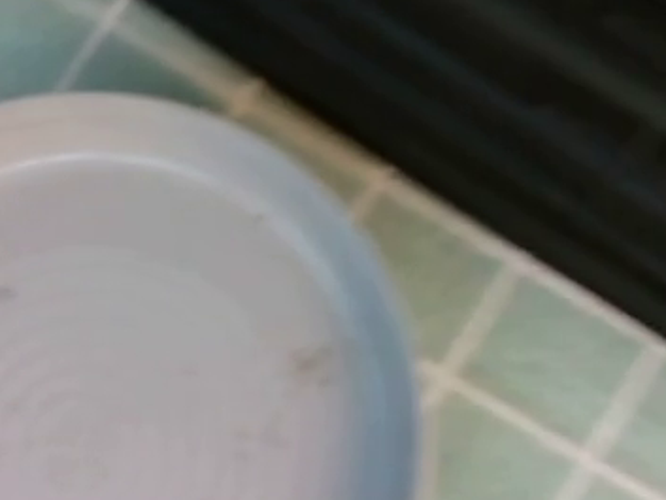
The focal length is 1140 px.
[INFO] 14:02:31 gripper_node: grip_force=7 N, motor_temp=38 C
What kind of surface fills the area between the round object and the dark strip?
It is a surface of green tiles with pale grout lines.

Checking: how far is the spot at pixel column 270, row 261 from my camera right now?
0.335 metres

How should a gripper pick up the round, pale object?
Gently, by its rim.

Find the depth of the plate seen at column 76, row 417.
0.330 metres

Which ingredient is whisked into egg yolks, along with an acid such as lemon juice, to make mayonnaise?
Oil is slowly whisked into the egg yolks to make mayonnaise.

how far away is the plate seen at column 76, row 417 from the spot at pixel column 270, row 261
0.073 metres

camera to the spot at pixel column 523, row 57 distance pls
0.349 metres

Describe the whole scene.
A pale, round, plate-like object with a bluish rim and a few brownish marks fills the lower left. It is seen against green tiles with light grout, and a dark black area cuts across the upper right. The picture is rather blurry.

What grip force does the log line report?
The log line reports a grip force of 7 N.

